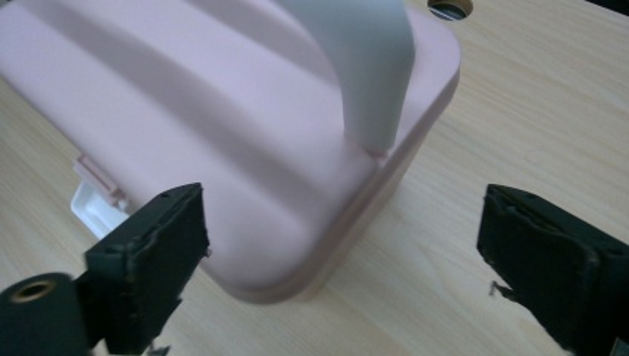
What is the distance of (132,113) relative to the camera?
14.1cm

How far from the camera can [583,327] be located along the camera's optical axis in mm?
62

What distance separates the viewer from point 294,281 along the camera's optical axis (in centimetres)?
12.9

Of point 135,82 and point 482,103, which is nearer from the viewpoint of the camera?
point 135,82

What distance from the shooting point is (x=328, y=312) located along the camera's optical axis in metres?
0.242

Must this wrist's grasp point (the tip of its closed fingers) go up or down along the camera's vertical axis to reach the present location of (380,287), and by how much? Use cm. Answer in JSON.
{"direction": "down", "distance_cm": 7.8}

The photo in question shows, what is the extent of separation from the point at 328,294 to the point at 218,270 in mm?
142

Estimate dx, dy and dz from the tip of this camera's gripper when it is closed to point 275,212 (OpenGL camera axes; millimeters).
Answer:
(-25, -8, -21)

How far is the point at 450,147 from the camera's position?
291mm

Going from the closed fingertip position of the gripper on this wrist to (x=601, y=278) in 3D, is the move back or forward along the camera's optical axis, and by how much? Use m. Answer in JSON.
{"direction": "back", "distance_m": 0.054}

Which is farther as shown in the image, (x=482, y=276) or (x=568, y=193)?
(x=568, y=193)

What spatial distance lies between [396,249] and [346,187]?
14.3 centimetres

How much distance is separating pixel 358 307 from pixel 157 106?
193 mm

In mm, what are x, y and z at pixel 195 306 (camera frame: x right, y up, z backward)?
(-92, -100, -248)

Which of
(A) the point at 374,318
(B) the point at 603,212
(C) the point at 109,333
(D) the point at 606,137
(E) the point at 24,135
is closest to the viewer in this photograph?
(C) the point at 109,333

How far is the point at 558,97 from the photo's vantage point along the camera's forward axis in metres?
0.306

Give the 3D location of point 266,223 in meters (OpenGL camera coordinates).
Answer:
(-0.019, -0.019, -0.132)

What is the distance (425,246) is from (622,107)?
0.235m

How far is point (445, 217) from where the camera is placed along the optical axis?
26.6 cm

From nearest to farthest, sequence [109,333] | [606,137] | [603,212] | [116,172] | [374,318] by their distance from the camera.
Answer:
[109,333]
[116,172]
[374,318]
[603,212]
[606,137]

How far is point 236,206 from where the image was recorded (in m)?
0.123

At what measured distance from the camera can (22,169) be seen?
30.2cm

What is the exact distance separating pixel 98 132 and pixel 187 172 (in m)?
0.049

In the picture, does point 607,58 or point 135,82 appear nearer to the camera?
point 135,82

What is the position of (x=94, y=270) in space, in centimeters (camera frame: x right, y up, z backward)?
(-4.1, -1.8, -6.0)

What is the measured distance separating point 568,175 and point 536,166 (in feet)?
0.087

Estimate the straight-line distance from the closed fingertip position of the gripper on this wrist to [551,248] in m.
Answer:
0.061
